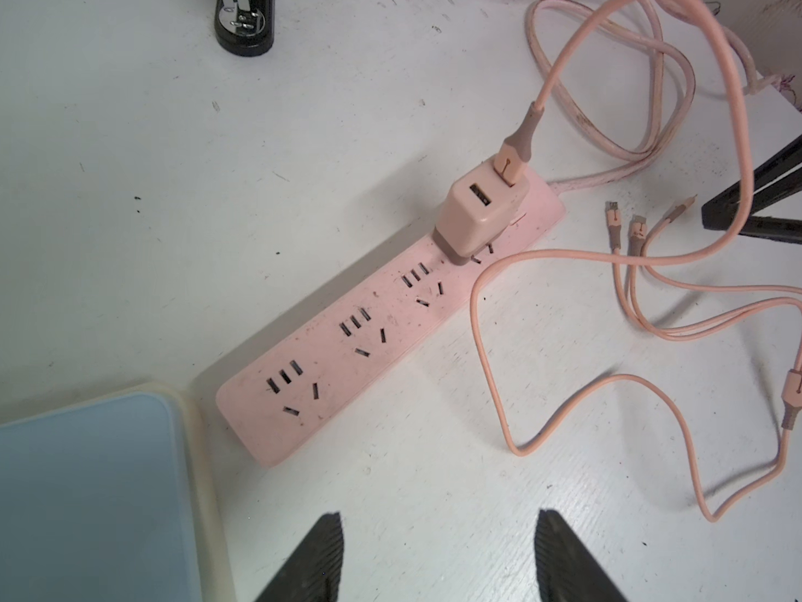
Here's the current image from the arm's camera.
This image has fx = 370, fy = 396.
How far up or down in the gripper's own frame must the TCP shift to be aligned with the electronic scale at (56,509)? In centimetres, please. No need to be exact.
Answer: down 3 centimetres
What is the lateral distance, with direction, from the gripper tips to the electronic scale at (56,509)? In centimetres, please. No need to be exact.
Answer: left 15 centimetres
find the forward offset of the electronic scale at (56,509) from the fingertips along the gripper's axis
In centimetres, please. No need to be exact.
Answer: ~3 centimetres
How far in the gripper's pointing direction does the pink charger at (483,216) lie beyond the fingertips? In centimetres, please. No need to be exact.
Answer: ~12 centimetres
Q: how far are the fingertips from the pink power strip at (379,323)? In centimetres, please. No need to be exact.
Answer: ~12 centimetres
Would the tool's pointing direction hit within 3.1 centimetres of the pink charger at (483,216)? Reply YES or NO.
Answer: NO
